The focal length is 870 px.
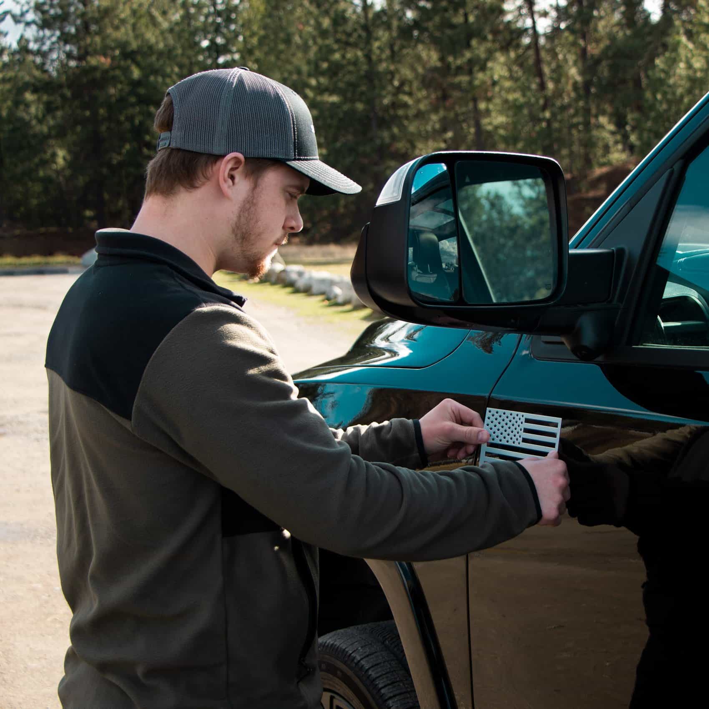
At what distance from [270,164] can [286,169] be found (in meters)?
0.04

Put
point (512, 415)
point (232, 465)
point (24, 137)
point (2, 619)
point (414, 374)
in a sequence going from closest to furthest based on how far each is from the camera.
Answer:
point (232, 465)
point (512, 415)
point (414, 374)
point (2, 619)
point (24, 137)

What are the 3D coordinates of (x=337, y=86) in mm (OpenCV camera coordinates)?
(-808, -12845, 41562)

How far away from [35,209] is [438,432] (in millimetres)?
51838

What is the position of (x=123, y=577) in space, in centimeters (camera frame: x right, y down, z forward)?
(-44, 43, 166)

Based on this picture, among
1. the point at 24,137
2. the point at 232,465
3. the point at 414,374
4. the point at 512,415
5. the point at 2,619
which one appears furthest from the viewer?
the point at 24,137

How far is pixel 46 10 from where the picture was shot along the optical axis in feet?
150

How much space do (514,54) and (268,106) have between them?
4124cm

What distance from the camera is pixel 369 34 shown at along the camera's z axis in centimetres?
4044

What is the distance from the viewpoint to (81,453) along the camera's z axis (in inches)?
66.3

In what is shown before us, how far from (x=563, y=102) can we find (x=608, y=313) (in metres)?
37.8

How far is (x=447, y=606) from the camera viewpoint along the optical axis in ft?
6.57

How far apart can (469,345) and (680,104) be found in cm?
3007

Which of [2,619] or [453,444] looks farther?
[2,619]

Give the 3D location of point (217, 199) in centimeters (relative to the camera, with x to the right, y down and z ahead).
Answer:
(-27, -30, 168)

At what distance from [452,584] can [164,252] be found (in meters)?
0.99

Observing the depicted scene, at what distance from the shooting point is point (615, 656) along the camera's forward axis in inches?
64.1

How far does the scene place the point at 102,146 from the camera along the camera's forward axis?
4706 cm

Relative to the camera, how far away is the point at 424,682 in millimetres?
2070

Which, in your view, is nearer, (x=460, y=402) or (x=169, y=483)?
(x=169, y=483)

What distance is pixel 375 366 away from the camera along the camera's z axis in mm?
2406

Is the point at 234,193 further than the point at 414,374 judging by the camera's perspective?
No

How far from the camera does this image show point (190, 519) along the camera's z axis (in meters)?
1.59
